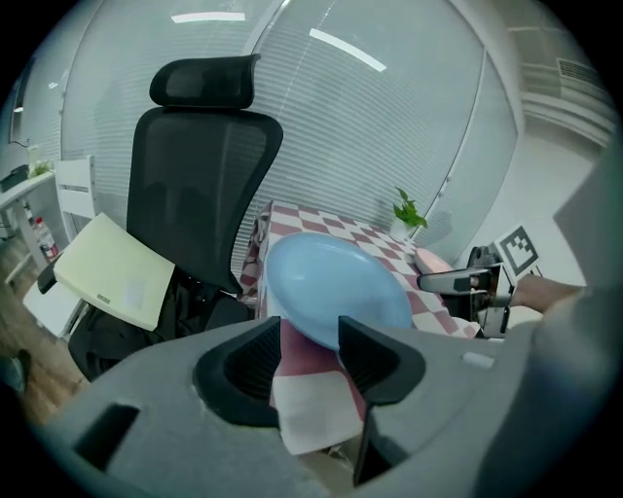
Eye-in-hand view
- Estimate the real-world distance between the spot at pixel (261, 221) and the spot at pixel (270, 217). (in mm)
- I get 84mm.
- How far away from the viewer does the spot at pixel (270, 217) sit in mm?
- 400mm from the camera.
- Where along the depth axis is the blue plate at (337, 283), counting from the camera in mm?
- About 258mm from the camera.
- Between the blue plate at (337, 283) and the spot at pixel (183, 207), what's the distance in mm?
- Best guess: 427mm.
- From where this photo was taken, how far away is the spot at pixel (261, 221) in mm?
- Approximately 469mm.
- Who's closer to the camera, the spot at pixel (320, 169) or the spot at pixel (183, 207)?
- It's the spot at pixel (183, 207).
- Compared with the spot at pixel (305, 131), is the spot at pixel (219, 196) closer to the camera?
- Yes
